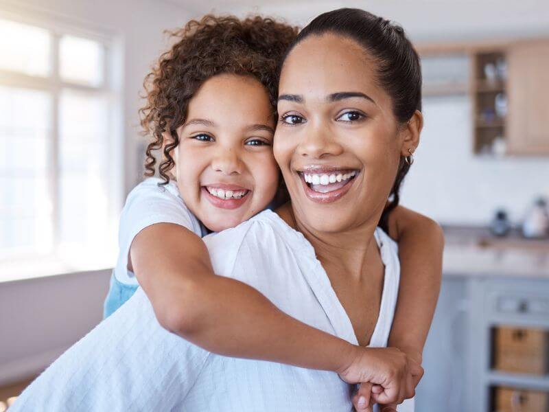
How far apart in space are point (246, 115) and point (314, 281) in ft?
1.20

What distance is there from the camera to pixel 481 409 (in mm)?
3213

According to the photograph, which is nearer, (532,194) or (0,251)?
(0,251)

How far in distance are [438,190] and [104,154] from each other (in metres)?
3.93

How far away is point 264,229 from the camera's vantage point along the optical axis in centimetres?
97

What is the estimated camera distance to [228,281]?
816 millimetres

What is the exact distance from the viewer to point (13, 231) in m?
5.30

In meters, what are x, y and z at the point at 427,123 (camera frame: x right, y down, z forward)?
(1.88, -1.01, 7.11)

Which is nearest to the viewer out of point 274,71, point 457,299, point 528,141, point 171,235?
point 171,235

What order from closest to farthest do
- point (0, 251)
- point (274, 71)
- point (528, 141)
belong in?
point (274, 71) → point (0, 251) → point (528, 141)

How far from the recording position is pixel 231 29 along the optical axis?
4.13 ft

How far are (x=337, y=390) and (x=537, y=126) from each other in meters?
6.09

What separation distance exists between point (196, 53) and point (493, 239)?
18.3ft

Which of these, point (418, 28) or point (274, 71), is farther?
point (418, 28)

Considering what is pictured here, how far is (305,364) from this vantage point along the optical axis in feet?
2.79

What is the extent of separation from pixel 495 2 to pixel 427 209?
2.45 m

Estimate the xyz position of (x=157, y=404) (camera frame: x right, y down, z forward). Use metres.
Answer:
(-0.17, 0.29, 0.85)

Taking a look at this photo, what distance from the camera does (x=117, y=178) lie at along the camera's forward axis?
241 inches

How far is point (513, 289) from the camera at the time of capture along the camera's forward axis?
315 centimetres

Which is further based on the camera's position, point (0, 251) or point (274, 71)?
point (0, 251)

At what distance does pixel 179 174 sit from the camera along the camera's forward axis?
1.24 meters

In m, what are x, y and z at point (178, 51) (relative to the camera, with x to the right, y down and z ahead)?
(-0.21, -0.34, 1.27)

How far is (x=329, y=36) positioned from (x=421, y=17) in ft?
20.5
